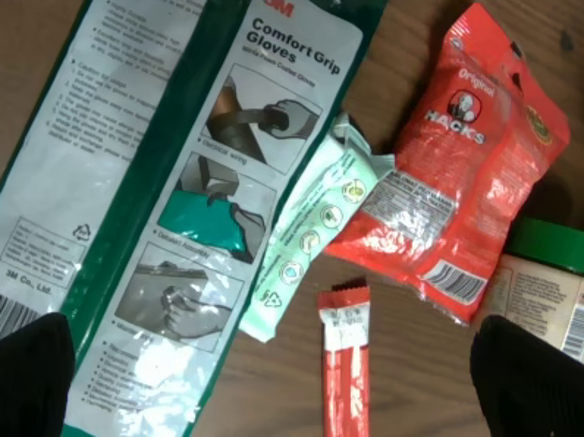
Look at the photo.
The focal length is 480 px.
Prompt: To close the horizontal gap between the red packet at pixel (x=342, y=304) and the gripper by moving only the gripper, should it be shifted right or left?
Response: right

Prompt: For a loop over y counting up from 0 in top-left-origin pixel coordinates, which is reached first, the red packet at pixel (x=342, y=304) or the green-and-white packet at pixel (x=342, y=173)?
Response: the green-and-white packet

